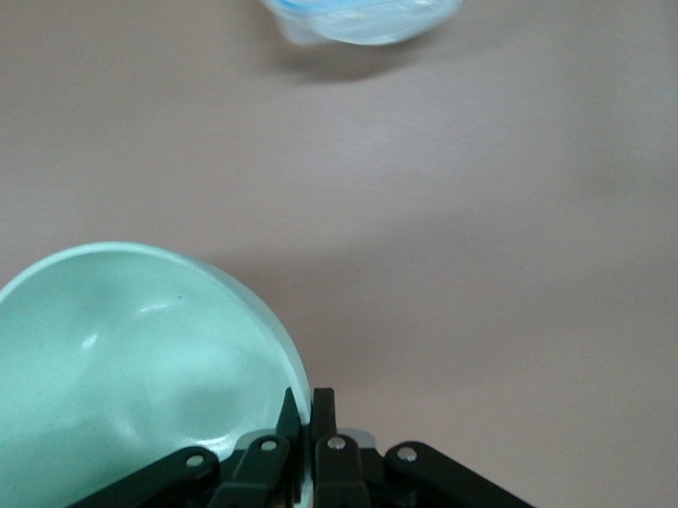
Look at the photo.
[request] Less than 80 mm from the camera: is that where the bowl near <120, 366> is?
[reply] No
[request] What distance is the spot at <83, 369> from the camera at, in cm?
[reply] Around 17.2 cm
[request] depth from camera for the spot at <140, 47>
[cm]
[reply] Around 29.1 cm
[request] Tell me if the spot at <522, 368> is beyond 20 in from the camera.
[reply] No
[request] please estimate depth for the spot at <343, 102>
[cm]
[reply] Around 30.0 cm
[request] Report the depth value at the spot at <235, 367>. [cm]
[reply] Around 18.1 cm
